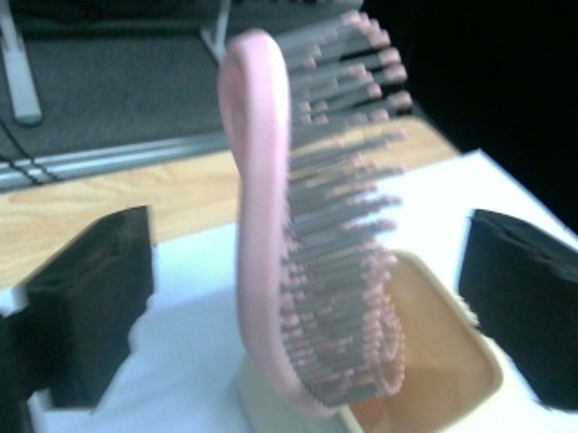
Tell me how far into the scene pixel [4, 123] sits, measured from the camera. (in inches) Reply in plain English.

The camera is 43.0 inches from pixel [4, 123].

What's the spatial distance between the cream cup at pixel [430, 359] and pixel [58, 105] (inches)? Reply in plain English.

Estimated: 53.1 inches.

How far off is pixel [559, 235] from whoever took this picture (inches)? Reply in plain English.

Somewhere near 16.5 inches.

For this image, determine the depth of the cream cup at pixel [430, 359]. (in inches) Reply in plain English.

It's about 7.7 inches away.

